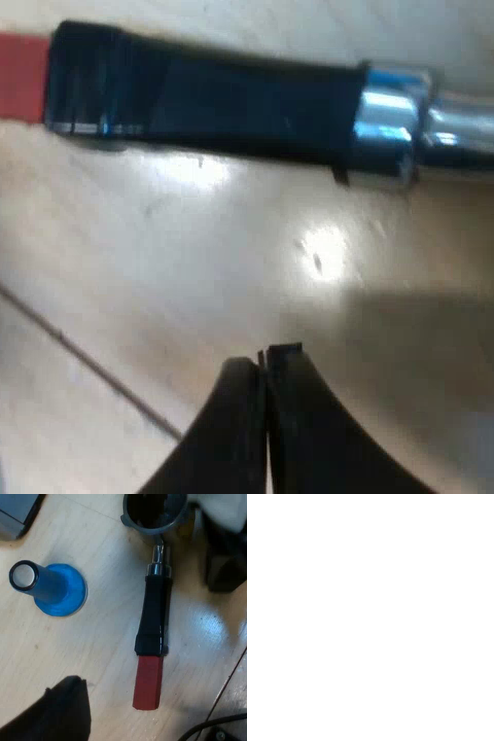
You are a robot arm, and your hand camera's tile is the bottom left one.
Prompt: Set the gripper width for the blue tamper located at 55,589: how wide is it?
Response: 1.8 inches.

